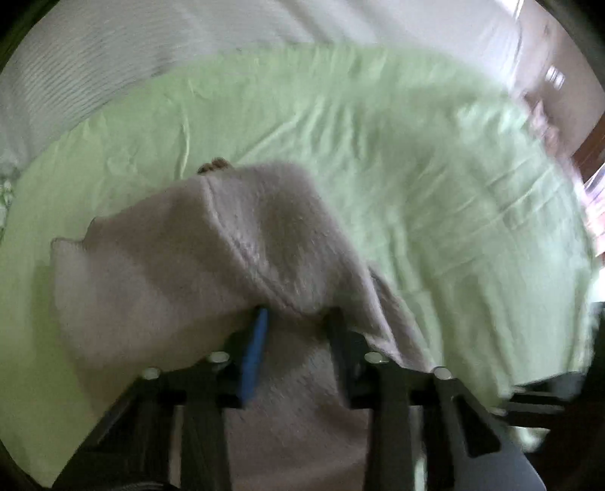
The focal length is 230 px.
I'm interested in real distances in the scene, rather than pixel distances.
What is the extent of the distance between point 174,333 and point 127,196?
16.5cm

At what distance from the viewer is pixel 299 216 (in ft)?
0.438

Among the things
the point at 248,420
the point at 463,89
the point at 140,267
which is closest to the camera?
the point at 248,420

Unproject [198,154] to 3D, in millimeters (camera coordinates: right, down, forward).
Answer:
(-101, -101, 208)

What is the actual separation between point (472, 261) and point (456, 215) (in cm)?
4.9

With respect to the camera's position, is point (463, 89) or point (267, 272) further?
point (463, 89)

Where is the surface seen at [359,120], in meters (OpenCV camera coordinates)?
(0.068, -0.149, 0.225)

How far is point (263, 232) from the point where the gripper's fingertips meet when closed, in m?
0.051

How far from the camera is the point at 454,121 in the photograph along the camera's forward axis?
248 mm

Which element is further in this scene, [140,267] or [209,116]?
[209,116]

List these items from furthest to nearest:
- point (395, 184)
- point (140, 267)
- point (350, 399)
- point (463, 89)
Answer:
point (463, 89), point (395, 184), point (140, 267), point (350, 399)

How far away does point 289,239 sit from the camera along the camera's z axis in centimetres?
13.1

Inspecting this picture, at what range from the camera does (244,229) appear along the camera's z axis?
0.440ft

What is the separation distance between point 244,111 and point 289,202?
16.4 cm

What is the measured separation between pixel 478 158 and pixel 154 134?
41.0 cm

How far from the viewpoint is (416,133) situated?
22.3 cm

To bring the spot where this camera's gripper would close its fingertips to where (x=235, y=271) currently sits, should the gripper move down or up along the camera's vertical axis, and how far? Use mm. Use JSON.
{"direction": "up", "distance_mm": 25}

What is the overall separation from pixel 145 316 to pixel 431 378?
6.07 inches

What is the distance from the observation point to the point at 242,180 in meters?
0.145

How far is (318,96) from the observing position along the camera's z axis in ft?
0.761

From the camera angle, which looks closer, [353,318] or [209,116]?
[353,318]

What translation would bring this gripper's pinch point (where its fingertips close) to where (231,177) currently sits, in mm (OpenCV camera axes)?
(-44, -85, 15)

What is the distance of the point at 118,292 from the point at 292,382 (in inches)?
4.96

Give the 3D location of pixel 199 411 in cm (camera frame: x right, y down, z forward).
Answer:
(-3.0, 4.7, 5.4)

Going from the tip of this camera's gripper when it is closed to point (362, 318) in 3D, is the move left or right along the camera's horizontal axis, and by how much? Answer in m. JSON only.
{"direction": "right", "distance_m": 0.034}

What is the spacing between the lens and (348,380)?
7.4 cm

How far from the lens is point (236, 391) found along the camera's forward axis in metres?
0.067
